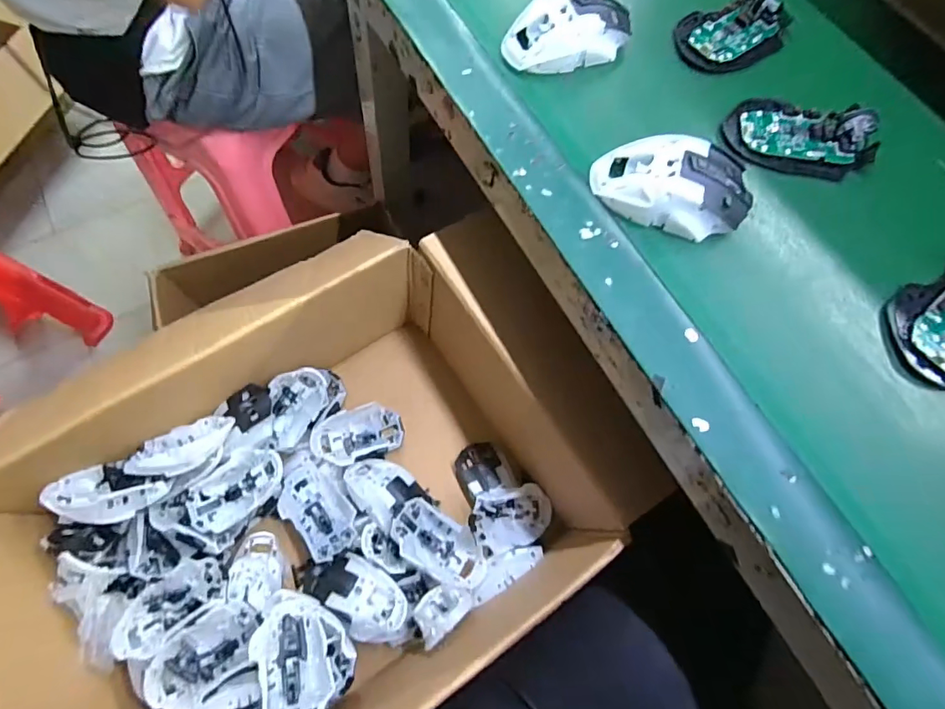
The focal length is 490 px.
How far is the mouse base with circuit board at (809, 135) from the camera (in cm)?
39.7
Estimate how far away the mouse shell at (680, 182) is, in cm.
37.1
